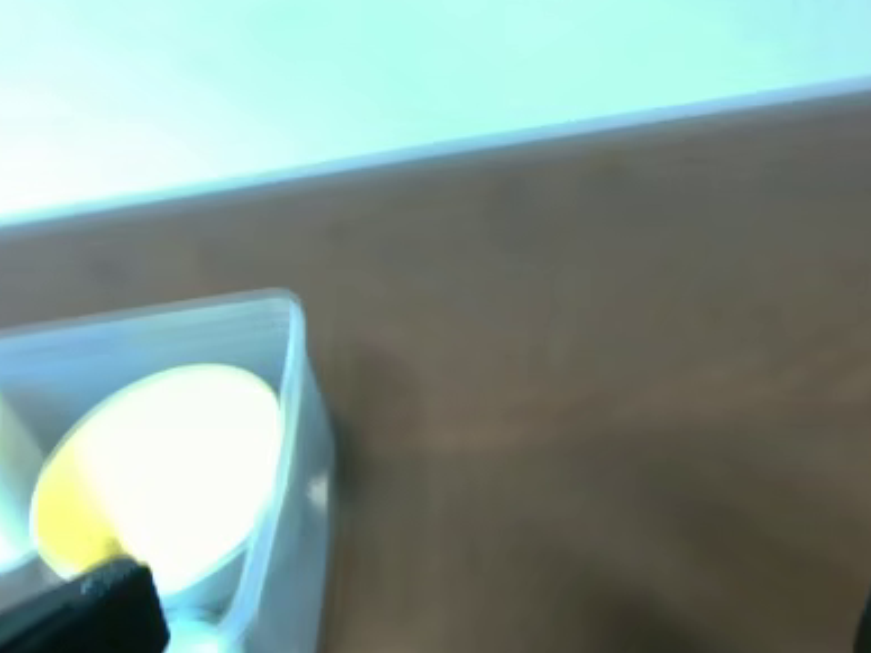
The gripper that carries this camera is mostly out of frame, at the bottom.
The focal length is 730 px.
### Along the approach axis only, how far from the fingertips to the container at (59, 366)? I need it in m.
0.262 m

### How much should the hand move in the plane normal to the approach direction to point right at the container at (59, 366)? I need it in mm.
left: 226 mm; down: 84 mm

